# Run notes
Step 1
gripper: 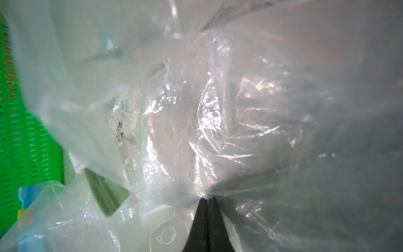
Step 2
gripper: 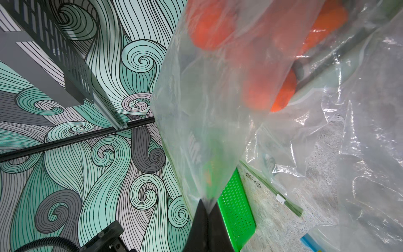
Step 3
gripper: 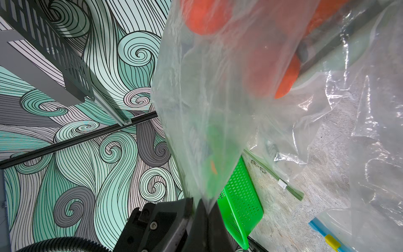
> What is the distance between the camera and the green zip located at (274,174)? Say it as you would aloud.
three hundred six millimetres
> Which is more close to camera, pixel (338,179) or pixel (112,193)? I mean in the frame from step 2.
pixel (338,179)
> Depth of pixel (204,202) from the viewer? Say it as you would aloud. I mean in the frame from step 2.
eighty-eight millimetres
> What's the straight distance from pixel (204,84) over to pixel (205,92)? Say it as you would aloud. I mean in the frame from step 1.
five millimetres
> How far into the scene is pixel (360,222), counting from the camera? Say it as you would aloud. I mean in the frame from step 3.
one hundred eighty-three millimetres
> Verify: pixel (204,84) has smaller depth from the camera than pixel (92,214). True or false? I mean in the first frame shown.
true
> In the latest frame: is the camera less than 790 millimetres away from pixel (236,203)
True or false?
true
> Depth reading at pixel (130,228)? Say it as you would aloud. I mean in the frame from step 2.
six hundred sixty-one millimetres
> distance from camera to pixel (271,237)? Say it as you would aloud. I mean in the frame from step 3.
four hundred fifteen millimetres
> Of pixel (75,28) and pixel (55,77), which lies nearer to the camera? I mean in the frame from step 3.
pixel (55,77)
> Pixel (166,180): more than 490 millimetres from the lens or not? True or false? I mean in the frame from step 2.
true
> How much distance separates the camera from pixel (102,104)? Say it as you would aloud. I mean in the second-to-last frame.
five hundred thirty-seven millimetres
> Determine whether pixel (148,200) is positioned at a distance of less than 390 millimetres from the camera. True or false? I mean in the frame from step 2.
false
